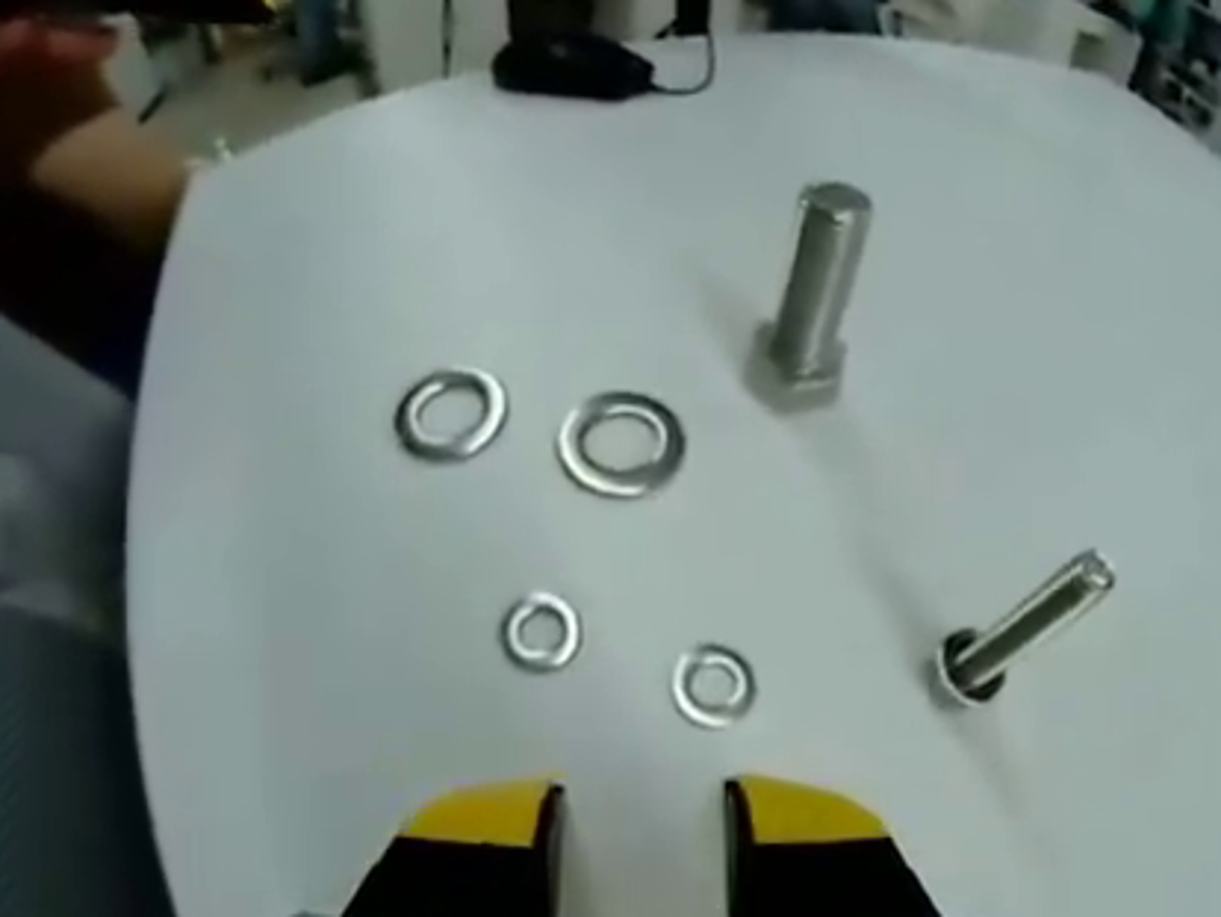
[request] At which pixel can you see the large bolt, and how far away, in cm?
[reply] (812, 290), 15cm
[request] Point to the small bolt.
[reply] (1018, 629)
